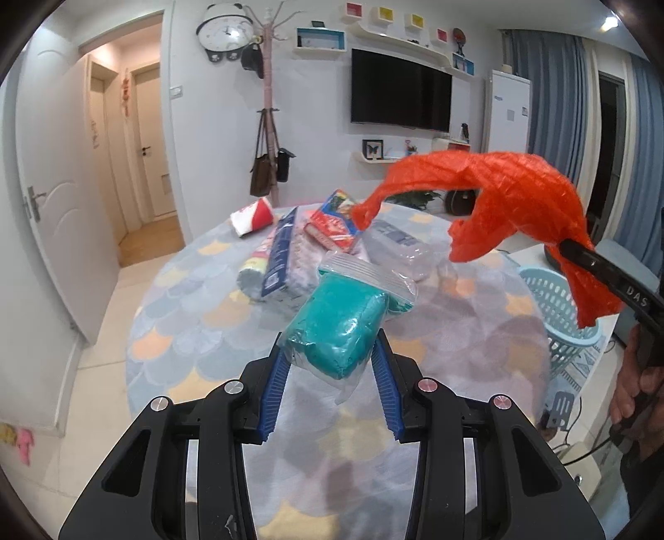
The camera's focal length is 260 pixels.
* **lens-to-roll at (251, 273) distance:** 0.275m
* **lens-to-spot at (177, 232) distance:** 2.267m
* **lens-to-spot at (132, 194) distance:** 2.299m
* **lens-to-round table at (186, 332) distance:** 0.256m
